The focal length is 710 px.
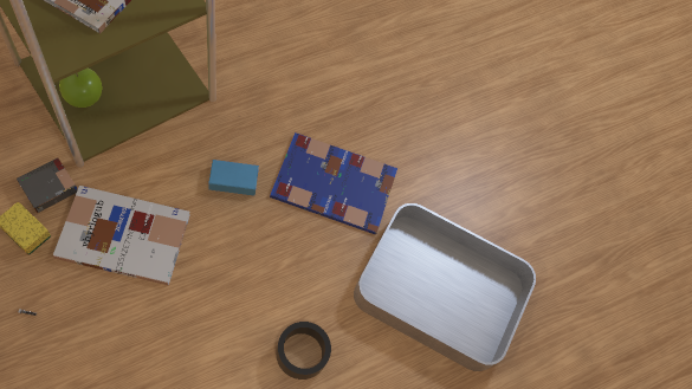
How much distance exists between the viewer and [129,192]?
140.5cm

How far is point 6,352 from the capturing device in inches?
48.61

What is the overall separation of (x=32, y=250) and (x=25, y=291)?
0.262 ft

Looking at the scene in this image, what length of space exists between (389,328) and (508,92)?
63.0cm

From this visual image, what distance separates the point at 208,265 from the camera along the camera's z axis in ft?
4.483

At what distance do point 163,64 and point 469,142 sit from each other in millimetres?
684

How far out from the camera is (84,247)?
4.349ft

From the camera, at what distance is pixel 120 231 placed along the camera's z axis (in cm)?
135.1

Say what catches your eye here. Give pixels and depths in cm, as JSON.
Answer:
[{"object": "box", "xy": [47, 185], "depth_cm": 135.5}]

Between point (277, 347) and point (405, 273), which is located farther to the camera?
point (405, 273)

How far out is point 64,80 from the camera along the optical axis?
1.401m

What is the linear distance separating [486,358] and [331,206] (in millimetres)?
425

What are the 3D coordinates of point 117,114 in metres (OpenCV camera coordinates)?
(-0.475, -0.167, 1.466)

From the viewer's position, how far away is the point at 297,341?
52.41 inches

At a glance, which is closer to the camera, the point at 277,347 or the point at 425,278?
the point at 277,347

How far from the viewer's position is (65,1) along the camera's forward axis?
1213mm

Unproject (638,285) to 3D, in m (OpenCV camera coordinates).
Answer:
(0.599, 0.188, 1.497)
